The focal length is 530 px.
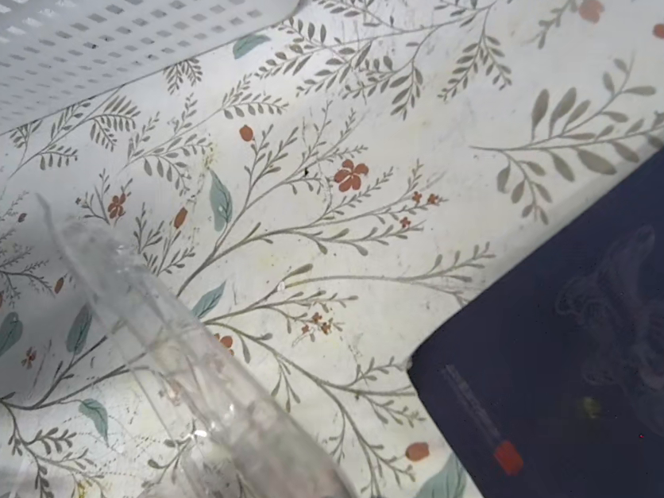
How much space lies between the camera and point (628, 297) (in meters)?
0.147

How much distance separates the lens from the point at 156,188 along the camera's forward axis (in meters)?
0.280

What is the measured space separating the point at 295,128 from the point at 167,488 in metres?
0.152

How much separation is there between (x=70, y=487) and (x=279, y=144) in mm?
175

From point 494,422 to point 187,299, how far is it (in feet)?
0.501

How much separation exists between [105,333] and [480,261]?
0.185 meters

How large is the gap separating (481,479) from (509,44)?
0.486ft

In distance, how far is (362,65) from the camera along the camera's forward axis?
23.5 centimetres

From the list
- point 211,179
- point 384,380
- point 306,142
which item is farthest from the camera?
point 211,179

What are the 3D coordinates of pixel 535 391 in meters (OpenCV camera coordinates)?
(0.057, 0.037, 0.148)

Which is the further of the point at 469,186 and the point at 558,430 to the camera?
the point at 469,186

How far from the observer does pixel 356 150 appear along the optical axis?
8.88 inches

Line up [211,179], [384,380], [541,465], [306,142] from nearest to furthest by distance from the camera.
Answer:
[541,465]
[384,380]
[306,142]
[211,179]

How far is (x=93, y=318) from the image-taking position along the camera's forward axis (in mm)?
277

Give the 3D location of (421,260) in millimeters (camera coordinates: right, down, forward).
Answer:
(34, 4, 199)

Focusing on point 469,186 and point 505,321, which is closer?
point 505,321

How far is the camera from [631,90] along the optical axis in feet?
0.581

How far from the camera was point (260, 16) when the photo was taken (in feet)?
0.799

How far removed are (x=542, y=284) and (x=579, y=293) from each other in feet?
0.035

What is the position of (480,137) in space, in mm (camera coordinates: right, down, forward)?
(57, -40, 200)

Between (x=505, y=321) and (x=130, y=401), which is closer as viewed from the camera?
(x=505, y=321)

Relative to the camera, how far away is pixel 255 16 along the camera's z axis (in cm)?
24.3

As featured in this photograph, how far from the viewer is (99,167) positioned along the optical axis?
12.01 inches
